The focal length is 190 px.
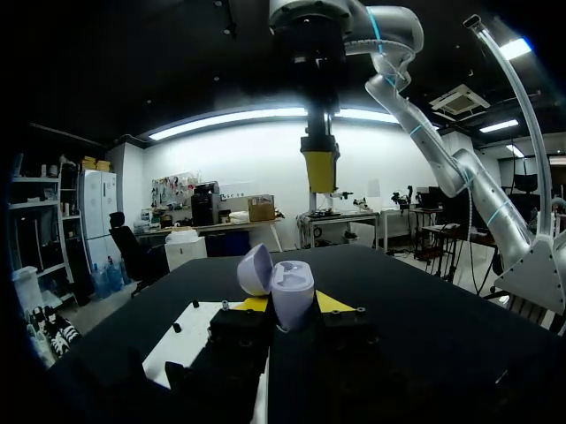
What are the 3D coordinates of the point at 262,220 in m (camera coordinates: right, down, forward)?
(-0.454, -0.030, 2.479)

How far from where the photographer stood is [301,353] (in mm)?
183

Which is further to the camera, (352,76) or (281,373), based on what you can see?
(352,76)

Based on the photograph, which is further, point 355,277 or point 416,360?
point 355,277

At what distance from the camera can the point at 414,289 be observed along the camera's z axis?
11.53 inches

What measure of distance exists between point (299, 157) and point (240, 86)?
5.652ft

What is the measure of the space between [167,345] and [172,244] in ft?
6.816

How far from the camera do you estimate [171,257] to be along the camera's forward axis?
5.987 feet

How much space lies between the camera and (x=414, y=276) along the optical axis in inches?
13.68

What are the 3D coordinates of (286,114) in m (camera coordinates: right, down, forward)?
(-0.149, -1.777, 2.694)

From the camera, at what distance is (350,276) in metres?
0.411

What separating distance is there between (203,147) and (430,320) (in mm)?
3670

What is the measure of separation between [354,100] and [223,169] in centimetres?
261.5

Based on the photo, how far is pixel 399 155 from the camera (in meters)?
3.198

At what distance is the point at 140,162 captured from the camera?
2751mm

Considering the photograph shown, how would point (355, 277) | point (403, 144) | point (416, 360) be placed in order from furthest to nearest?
point (403, 144), point (355, 277), point (416, 360)

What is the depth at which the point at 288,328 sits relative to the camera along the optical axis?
0.324ft

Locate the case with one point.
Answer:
[286, 289]
